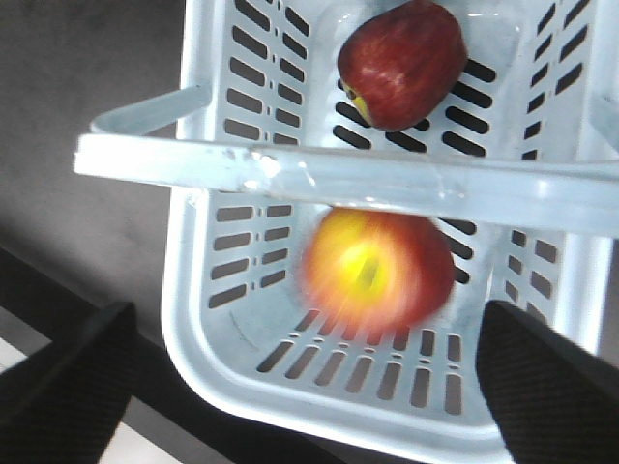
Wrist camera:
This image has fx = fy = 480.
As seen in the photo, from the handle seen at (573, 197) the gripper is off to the left.
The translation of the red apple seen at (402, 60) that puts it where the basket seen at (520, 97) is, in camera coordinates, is 0.087 meters right, 0.014 meters down and 0.035 meters forward.
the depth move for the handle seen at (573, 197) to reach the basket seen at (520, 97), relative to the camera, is farther
